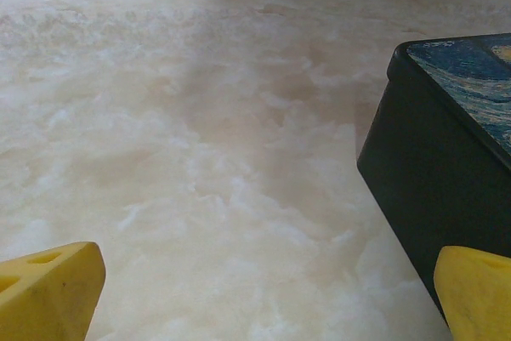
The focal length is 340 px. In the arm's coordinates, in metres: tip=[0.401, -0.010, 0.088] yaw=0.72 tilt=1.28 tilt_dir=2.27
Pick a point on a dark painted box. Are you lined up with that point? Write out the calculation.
Dark painted box: at (451, 164)
Where the gripper would land if lowered straight down: below the image
Offset right in the image ≈ 0.075 m
Offset up in the image ≈ 0.050 m
Image right, in the arm's axes = (cos(yaw), sin(yaw)) = (cos(0.72), sin(0.72)) = (0.752, 0.659)
Image up, in the arm's axes = (-sin(yaw), cos(yaw)) = (-0.659, 0.752)
Move = offset right × image right + offset up × image up = 0.075 × (0.752, 0.659) + 0.050 × (-0.659, 0.752) = (0.023, 0.087) m
Goal = tip + move = (0.401, -0.010) + (0.023, 0.087) = (0.424, 0.077) m
Length of the move = √(0.023² + 0.087²) = 0.090 m
Lined up (within 0.02 m)? 0.090 ≥ 0.02, so no
